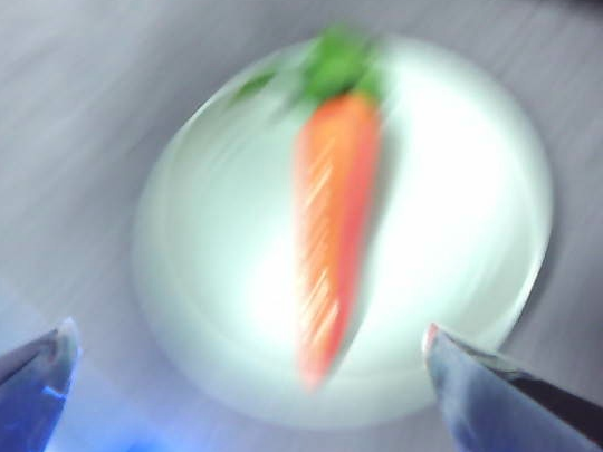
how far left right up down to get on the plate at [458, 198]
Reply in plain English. To point right at the plate at [458, 198], I need to shift 10.3 cm to the right and 0.1 cm up.
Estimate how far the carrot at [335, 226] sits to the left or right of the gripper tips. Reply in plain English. Lining my fingers up with the carrot at [335, 226] takes a sideways move of 3.9 cm to the right.
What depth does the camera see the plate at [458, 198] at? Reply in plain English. The plate at [458, 198] has a depth from the camera of 25.4 cm.
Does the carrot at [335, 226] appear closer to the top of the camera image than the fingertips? Yes.
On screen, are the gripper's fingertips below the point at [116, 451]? No.
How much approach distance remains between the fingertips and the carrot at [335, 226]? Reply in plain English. In the pointing direction, the distance still to close between the jaws and the carrot at [335, 226] is 11.0 cm.
